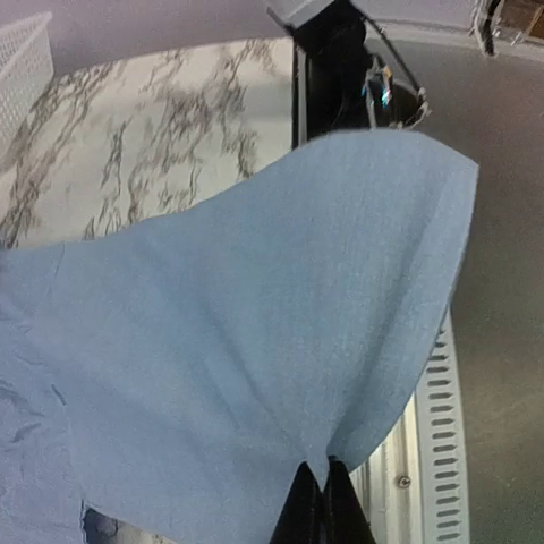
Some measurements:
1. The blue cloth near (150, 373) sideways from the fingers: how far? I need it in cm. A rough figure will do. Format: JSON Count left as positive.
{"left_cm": 13}
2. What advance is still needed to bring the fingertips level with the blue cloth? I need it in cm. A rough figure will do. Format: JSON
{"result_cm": 16}
